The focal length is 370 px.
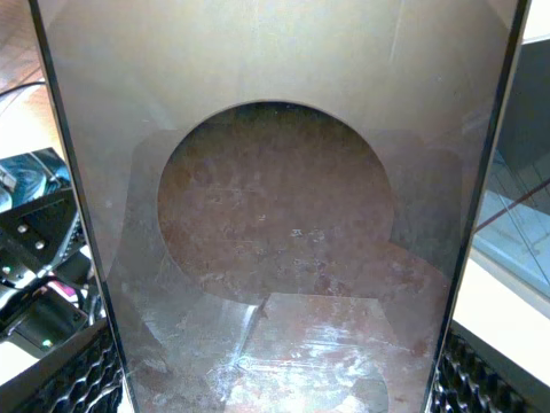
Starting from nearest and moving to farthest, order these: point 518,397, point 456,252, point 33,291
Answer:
point 518,397 → point 456,252 → point 33,291

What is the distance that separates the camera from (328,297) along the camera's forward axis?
88 mm

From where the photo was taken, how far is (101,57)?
7.2cm

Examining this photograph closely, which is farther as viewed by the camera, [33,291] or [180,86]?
[33,291]

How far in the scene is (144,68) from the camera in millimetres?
72

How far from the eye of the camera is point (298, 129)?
75 mm

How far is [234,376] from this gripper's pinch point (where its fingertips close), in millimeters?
16

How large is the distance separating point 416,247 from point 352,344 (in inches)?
1.17

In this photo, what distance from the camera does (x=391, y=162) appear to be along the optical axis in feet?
0.251

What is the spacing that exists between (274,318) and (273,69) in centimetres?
5.7

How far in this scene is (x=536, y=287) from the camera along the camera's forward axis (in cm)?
132.7

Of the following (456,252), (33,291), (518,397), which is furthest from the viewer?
(33,291)

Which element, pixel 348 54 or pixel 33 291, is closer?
pixel 348 54

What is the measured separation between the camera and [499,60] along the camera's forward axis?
0.069 m

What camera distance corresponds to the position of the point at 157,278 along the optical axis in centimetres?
8.9

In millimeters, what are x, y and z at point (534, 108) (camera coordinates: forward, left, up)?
(743, -528, 199)

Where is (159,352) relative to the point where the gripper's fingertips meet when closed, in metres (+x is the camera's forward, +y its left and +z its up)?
(0.000, 0.030, -0.004)

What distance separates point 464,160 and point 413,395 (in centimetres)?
6.0

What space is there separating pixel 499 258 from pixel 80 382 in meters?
1.814

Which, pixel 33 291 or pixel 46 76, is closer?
pixel 46 76

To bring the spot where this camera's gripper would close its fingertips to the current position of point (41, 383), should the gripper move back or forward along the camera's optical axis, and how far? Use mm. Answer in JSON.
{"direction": "back", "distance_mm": 35}

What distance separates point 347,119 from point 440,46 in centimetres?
2.1

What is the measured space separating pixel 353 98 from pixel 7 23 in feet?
1.422

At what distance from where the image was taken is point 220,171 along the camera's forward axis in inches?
3.11

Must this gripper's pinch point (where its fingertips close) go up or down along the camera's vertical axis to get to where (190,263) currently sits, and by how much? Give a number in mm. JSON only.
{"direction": "up", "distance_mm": 21}

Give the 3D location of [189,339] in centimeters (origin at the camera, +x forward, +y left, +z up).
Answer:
(9.4, 2.1, -3.3)

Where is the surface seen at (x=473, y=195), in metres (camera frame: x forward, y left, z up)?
(0.077, -0.042, 0.002)
